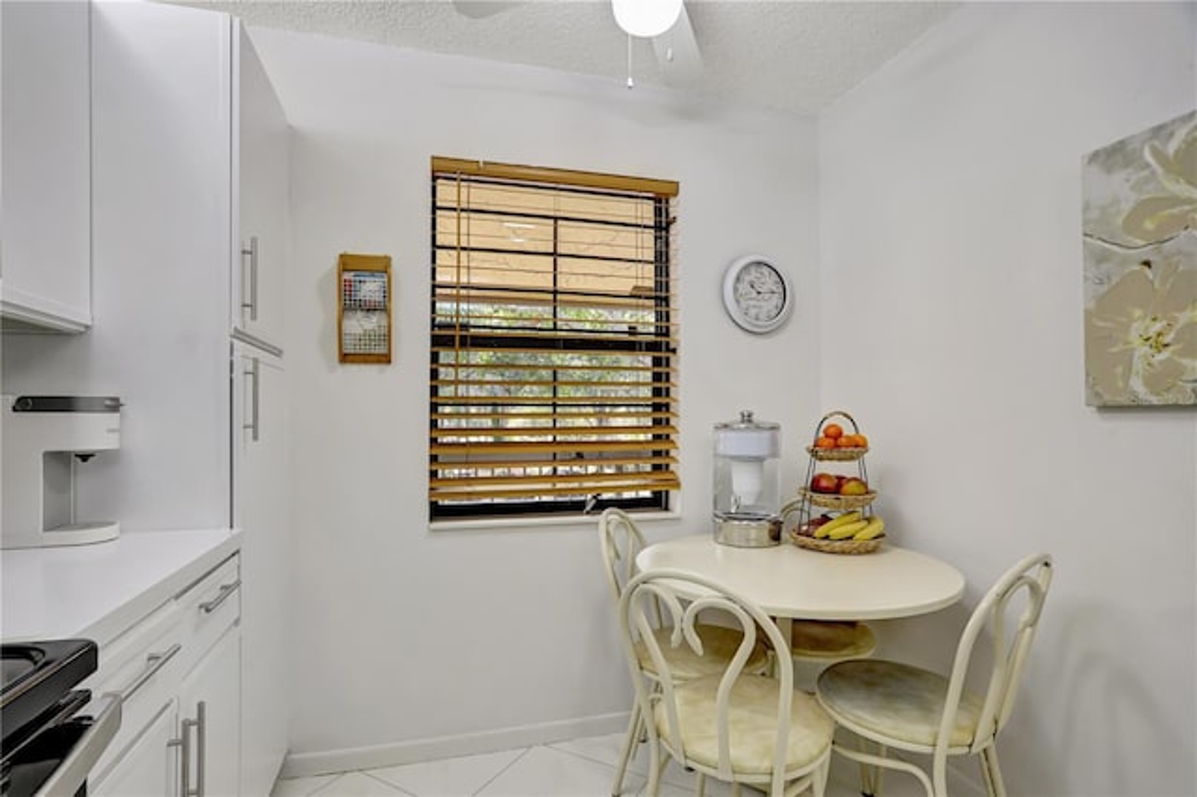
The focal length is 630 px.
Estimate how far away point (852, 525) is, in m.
2.141
